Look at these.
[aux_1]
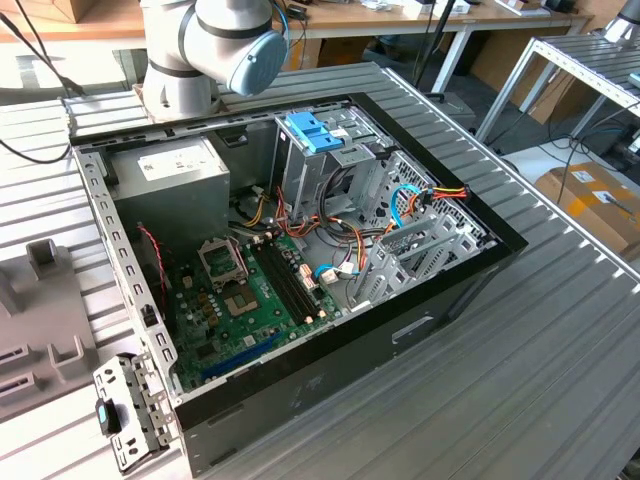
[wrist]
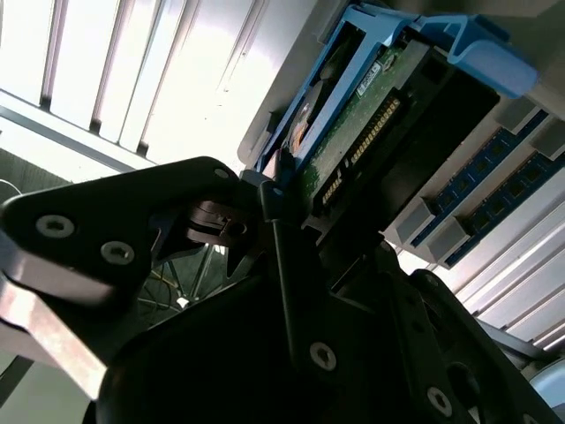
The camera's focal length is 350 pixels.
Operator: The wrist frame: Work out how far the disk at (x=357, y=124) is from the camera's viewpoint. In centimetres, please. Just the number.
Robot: 11.2
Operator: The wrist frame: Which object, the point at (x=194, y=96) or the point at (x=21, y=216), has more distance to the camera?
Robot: point at (x=194, y=96)
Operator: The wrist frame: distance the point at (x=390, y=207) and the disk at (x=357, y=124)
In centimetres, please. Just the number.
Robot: 2.9
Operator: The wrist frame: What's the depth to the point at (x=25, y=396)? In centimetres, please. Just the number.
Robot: 131.0
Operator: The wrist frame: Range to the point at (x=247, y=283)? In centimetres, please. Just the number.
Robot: 8.4
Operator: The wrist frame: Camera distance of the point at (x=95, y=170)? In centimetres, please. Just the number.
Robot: 29.6
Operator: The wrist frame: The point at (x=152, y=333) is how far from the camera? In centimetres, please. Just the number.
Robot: 6.3
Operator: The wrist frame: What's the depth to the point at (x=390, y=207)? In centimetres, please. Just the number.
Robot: 10.3
